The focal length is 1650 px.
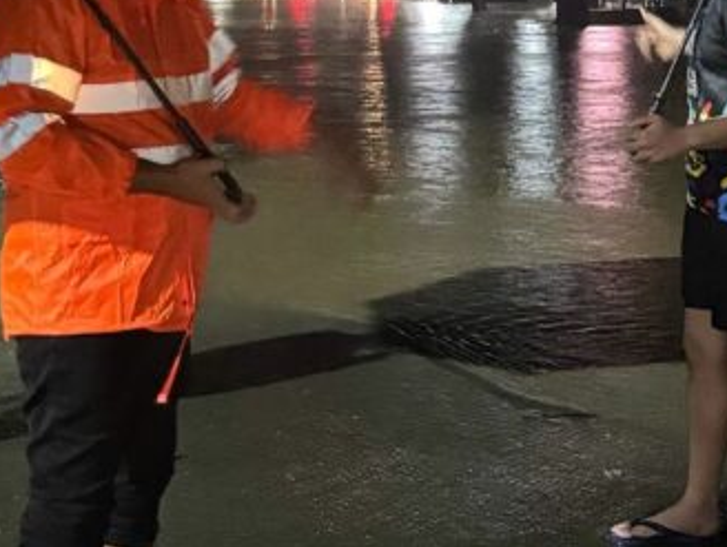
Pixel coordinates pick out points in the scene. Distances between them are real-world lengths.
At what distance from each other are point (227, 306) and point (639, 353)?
77.7 inches

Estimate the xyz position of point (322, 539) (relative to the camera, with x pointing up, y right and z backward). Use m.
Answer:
(-0.74, -0.12, -4.64)

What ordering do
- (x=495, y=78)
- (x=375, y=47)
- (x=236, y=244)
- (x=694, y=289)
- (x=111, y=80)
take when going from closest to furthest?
(x=111, y=80) → (x=694, y=289) → (x=236, y=244) → (x=495, y=78) → (x=375, y=47)

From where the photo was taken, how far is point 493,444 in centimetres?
555

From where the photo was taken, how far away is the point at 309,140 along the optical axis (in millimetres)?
3688

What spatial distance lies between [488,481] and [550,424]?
2.25 ft

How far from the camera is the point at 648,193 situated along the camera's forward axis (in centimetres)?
1092

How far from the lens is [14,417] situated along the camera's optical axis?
5900 mm

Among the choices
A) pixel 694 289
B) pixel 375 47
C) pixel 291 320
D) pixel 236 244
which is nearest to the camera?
pixel 694 289

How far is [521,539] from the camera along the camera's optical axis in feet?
15.3

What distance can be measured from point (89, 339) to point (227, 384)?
337 cm

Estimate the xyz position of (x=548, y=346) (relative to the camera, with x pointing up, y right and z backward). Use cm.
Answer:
(-30, 76, -686)

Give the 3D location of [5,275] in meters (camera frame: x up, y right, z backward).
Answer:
(0.00, -0.66, -3.01)

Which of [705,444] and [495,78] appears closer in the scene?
[705,444]

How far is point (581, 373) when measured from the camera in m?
6.46

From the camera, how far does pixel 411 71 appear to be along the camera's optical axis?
2409 centimetres

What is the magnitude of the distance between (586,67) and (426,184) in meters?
13.3

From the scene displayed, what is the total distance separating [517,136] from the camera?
47.7 feet

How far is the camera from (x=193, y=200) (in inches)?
117

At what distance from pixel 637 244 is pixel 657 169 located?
313cm

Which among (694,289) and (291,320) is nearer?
(694,289)

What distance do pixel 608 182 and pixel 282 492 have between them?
6860 mm
